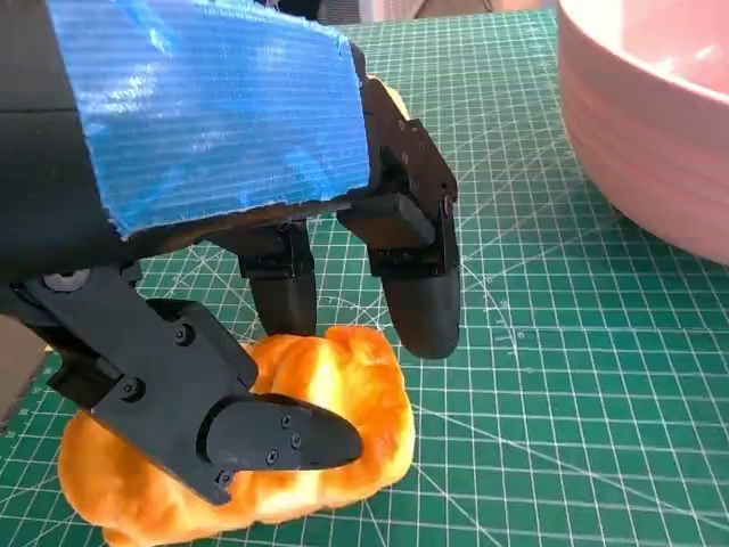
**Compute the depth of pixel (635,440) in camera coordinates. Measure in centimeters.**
About 15.5 centimeters from the camera.

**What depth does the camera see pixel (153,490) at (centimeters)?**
It's about 10.2 centimeters away.

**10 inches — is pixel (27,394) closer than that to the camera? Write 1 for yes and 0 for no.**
1

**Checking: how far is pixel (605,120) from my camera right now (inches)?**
About 6.1 inches.

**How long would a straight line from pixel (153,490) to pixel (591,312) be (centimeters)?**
Around 17.3 centimeters.

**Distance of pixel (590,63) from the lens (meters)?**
Around 0.150 meters.

